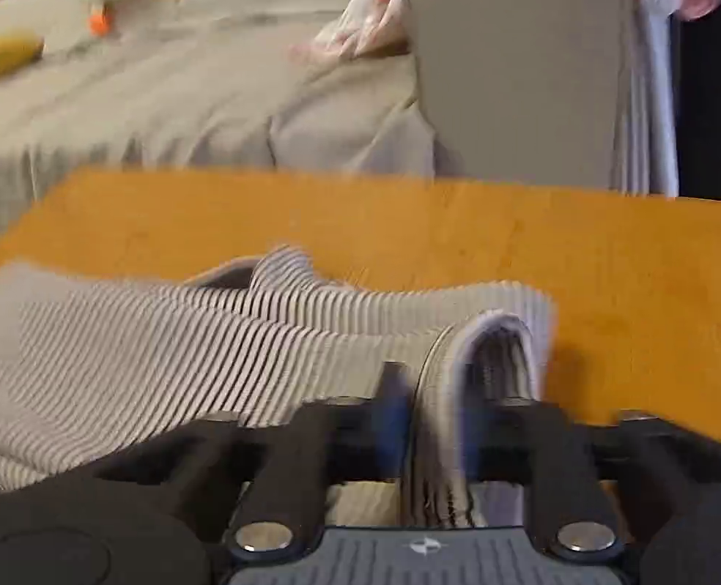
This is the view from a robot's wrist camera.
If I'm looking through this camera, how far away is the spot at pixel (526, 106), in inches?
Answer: Depth: 21.8 inches.
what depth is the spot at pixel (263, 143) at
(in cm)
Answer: 68.4 centimeters.
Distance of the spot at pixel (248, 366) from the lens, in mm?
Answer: The camera is 176 millimeters from the spot at pixel (248, 366).
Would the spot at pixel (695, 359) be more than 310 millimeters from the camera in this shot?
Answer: No.
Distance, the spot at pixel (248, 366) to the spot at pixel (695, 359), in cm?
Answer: About 18.3 centimeters.
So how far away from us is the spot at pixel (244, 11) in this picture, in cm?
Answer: I'd estimate 119.8 centimeters.
